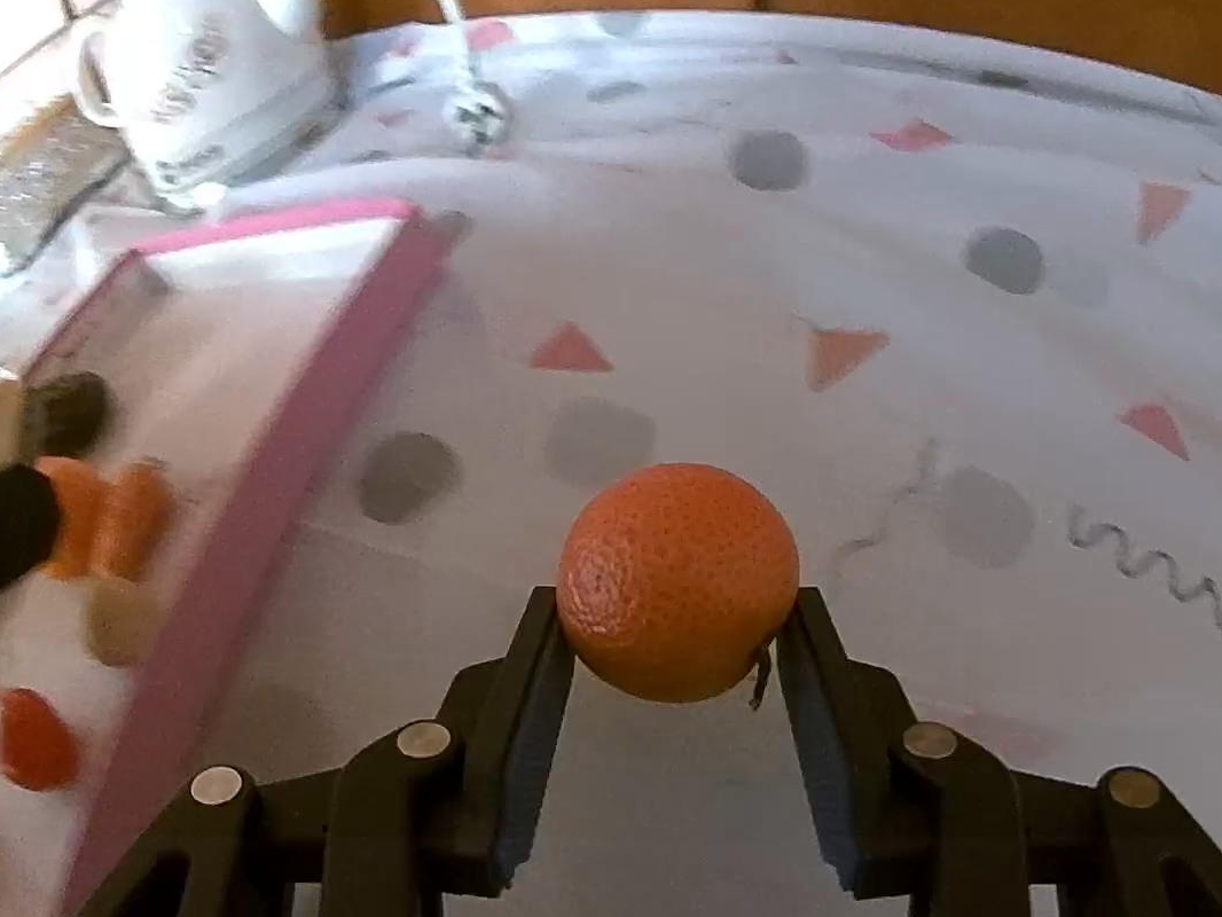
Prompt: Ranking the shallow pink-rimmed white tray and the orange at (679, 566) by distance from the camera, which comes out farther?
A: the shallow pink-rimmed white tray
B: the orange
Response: A

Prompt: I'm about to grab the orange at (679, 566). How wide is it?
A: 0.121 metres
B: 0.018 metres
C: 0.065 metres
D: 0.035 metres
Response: D

